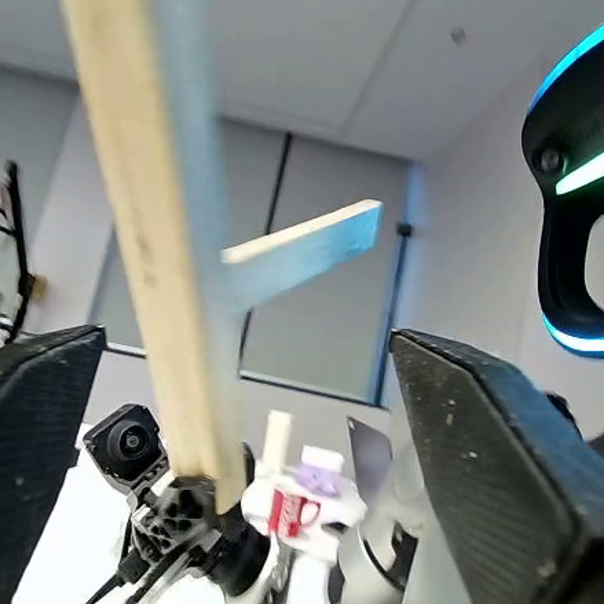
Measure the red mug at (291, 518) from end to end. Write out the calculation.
True size ≈ 8.6 cm
Opposite edges: (287, 537), (298, 495)
Apparent size = √((298 − 287)² + (537 − 495)²) = 43 px
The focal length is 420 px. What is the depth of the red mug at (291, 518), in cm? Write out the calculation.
Depth = focal length × true size / apparent size = 420 × 8.6 / 43 = 84.0 cm
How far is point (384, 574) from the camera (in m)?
0.298
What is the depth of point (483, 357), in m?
0.079
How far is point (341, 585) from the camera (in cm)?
31.9
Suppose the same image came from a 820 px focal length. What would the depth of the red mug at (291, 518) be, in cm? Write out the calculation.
Depth = focal length × true size / apparent size = 820 × 8.6 / 43 = 164.0 cm
